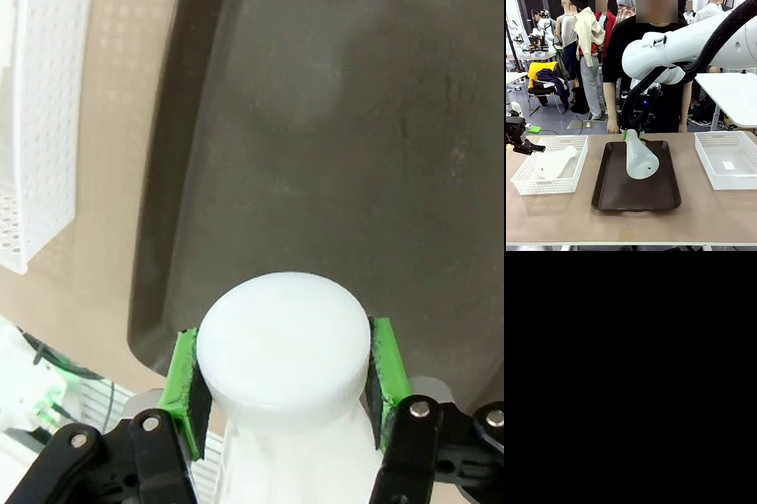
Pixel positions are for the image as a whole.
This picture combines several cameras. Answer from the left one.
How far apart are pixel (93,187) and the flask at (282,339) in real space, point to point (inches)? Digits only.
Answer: 10.1
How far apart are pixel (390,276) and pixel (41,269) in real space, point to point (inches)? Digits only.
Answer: 12.2
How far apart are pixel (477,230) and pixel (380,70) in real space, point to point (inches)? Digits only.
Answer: 4.3
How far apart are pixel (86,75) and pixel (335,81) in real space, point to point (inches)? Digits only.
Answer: 6.8
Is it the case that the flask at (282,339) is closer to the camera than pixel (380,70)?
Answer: yes
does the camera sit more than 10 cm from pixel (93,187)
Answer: yes
